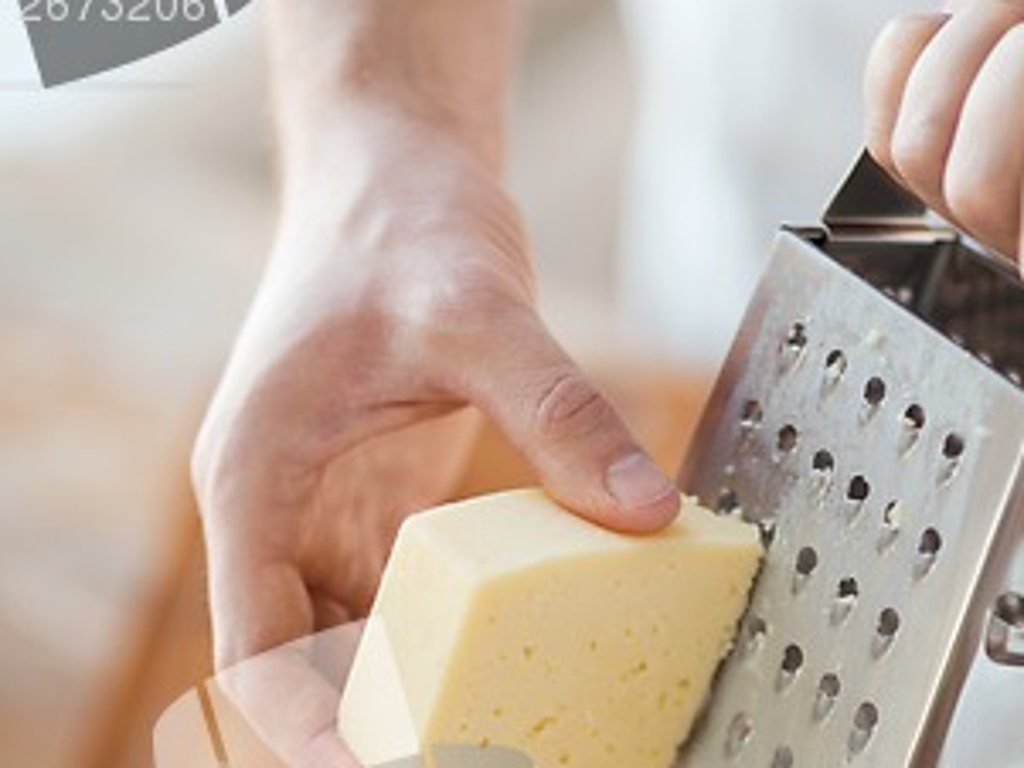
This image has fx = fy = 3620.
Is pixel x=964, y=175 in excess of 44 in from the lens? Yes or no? No
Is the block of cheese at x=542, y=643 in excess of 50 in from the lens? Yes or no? No
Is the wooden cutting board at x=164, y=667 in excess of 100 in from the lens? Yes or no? No
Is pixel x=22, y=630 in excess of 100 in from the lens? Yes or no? No
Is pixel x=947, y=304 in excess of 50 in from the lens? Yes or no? No
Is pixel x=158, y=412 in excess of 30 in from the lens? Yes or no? Yes
